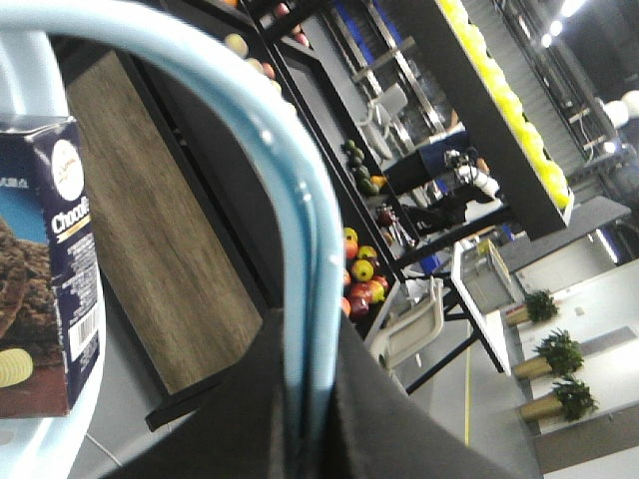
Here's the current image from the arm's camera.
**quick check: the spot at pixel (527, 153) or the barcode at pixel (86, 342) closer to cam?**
barcode at pixel (86, 342)

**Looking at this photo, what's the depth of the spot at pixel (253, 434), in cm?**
6.5

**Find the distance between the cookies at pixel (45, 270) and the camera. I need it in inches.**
7.7

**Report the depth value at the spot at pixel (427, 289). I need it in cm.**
187.3

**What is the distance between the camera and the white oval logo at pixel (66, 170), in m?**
0.196

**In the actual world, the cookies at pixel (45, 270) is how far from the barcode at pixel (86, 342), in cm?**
4.4

